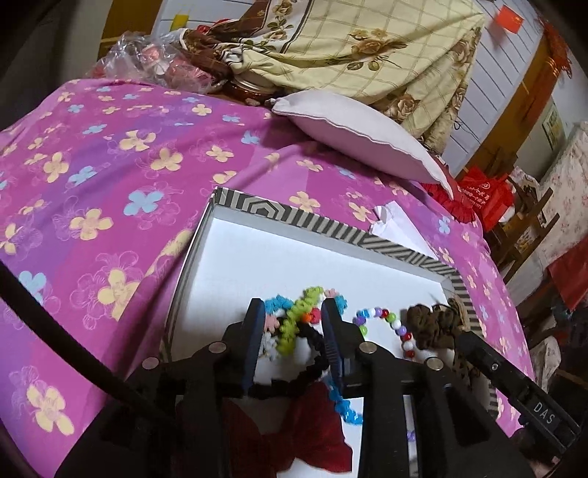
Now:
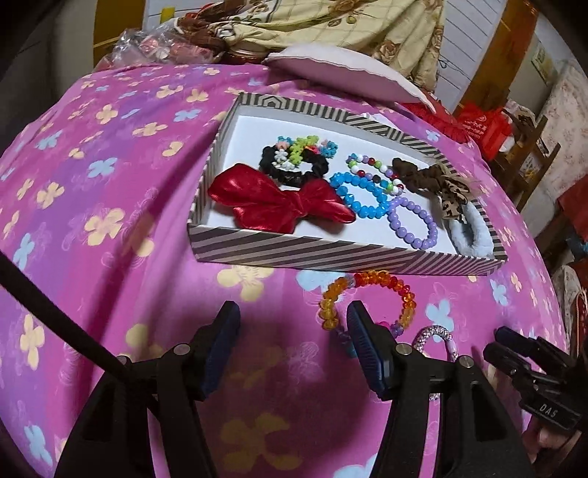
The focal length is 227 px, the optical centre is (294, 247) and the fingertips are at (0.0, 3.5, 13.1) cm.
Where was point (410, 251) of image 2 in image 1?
out of view
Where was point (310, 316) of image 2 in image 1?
out of view
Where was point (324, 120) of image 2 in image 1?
[334, 240]
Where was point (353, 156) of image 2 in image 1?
[364, 313]
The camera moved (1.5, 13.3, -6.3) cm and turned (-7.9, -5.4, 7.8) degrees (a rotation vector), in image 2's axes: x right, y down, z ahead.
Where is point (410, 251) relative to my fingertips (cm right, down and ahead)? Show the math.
Match in image 1: out of view, so can't triangulate
Depth by eye ≈ 14.1 cm
Right of the camera ≈ 8.0 cm
Down from the camera ≈ 0.3 cm
From the fingertips = (right, down, depth) − fingertips = (8.0, 0.3, 14.1) − (0.0, 3.5, 13.1) = (8.0, -3.2, 1.0) cm
Between the fingers? no
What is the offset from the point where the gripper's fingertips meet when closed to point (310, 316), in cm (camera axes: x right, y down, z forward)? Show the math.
Match in image 1: out of view, so can't triangulate
Depth by eye ≈ 14.0 cm
Right of the camera ≈ 1.1 cm
Down from the camera ≈ 4.4 cm
From the fingertips = (right, down, depth) − fingertips = (1.1, 4.4, 14.0) − (0.0, 3.5, 13.1) = (1.1, 0.9, 0.9) cm
Between the fingers? maybe
